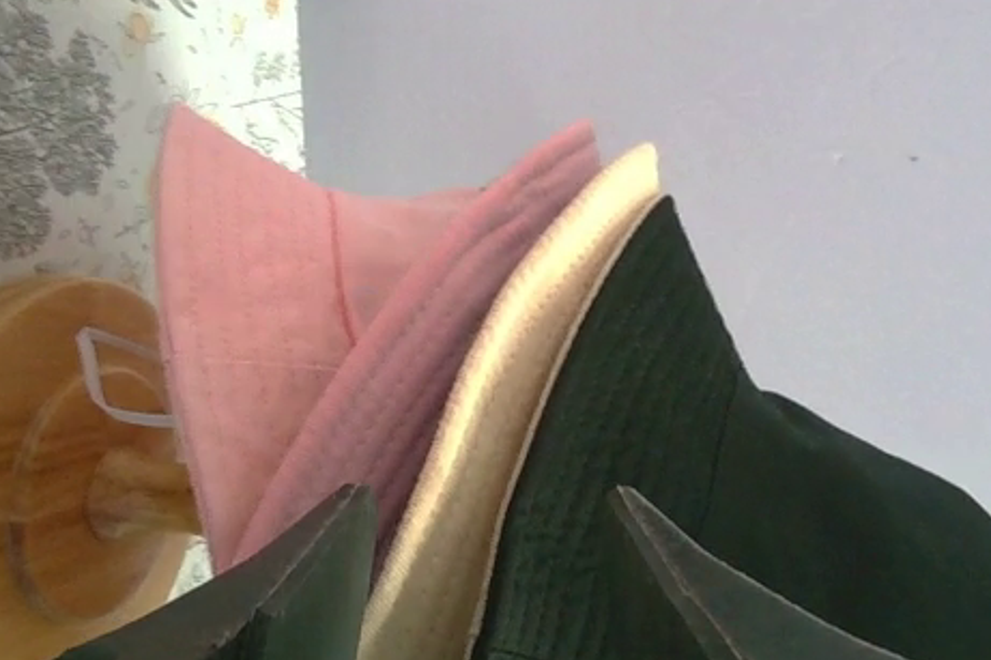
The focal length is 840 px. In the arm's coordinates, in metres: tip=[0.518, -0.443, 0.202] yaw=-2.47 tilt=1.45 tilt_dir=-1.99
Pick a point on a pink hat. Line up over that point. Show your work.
Pink hat: at (280, 317)
Spot straight below the gripper: (447, 493)
Error right in the image ≈ 0.049 m (as if seen from straight overhead; perspective puts the point's pixel left of the landing spot)
Error up in the image ≈ 0.016 m
Image right, in the arm's axes = (cos(yaw), sin(yaw)) = (cos(-2.47), sin(-2.47)) = (-0.783, -0.622)
Image up, in the arm's axes = (-sin(yaw), cos(yaw)) = (0.622, -0.783)
Move = error right × image right + error up × image up = 0.049 × (-0.783, -0.622) + 0.016 × (0.622, -0.783) = (-0.028, -0.043) m
Target = tip + move = (0.518, -0.443) + (-0.028, -0.043) = (0.490, -0.486) m
Distance to move = √((-0.028)² + (-0.043)²) = 0.051 m
Lined up already (within 0.02 m)? 0.051 ≥ 0.02, so no
